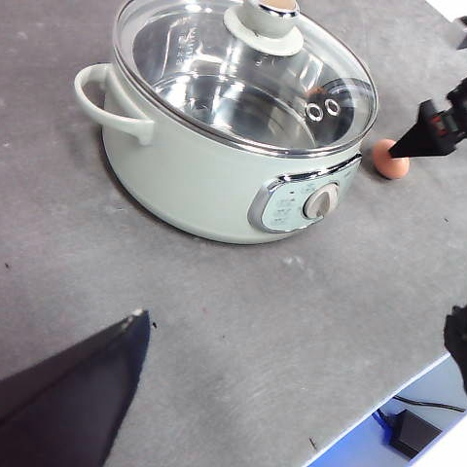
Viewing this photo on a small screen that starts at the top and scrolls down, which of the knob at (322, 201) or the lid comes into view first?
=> the lid
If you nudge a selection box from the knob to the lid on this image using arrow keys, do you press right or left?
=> left
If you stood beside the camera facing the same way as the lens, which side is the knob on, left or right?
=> right
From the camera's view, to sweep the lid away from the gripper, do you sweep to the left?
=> yes
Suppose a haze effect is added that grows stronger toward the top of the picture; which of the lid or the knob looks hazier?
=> the lid
